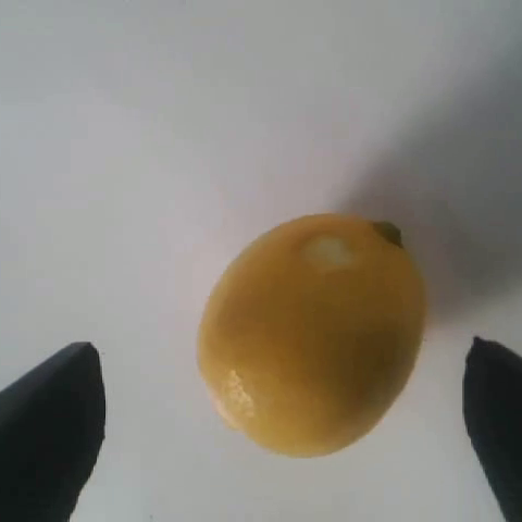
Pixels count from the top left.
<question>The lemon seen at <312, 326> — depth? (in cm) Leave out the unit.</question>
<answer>12.1</answer>
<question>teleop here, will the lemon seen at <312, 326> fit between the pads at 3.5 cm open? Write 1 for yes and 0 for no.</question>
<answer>0</answer>
